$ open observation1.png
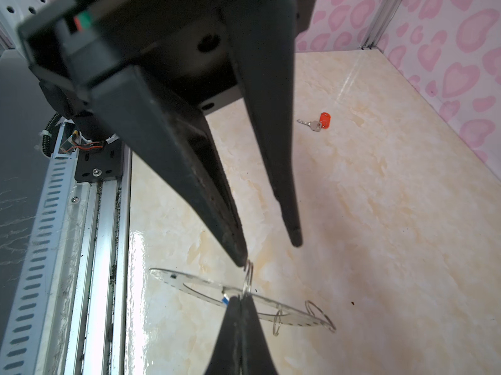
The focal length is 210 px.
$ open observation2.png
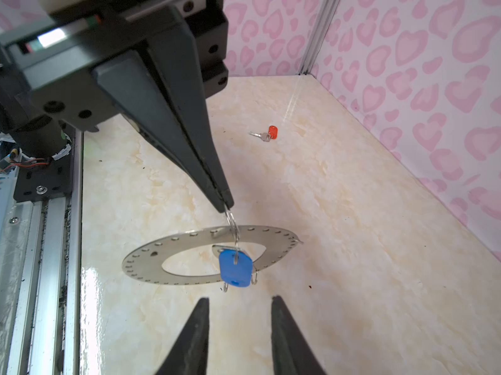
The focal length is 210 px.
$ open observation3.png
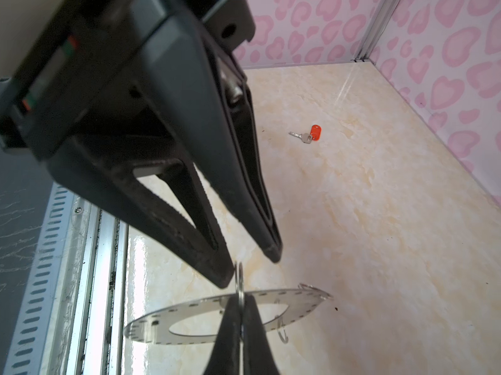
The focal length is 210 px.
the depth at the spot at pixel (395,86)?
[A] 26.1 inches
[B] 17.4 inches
A
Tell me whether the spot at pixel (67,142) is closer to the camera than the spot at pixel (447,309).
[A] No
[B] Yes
B
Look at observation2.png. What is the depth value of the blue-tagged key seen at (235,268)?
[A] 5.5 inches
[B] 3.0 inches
A
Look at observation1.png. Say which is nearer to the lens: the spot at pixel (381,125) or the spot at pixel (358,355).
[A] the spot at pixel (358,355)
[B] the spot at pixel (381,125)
A
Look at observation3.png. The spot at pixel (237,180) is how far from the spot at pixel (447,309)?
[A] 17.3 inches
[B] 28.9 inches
A
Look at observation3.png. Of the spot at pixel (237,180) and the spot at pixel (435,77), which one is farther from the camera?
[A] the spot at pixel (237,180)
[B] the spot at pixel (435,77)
B
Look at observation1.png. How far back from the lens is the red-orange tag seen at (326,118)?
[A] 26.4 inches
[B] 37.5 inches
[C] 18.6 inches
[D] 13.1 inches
C
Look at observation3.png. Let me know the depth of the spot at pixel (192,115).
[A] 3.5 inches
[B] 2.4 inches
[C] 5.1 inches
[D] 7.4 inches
B
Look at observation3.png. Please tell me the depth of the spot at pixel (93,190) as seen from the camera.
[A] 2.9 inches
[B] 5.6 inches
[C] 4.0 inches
A
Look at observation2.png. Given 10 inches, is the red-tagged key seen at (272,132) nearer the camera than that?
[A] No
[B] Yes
A
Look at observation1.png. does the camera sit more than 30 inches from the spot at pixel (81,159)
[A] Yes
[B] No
B
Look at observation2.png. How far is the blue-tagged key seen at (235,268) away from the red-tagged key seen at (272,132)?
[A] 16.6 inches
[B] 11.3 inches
A
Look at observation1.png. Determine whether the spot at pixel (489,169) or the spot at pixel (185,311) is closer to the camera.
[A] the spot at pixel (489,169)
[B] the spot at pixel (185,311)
B
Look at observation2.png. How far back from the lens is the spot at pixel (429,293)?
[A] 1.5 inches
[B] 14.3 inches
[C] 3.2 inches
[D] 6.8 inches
B
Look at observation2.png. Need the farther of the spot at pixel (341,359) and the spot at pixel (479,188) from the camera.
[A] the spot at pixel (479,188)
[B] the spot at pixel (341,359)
A
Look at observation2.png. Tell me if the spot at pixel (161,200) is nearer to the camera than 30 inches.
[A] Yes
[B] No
A
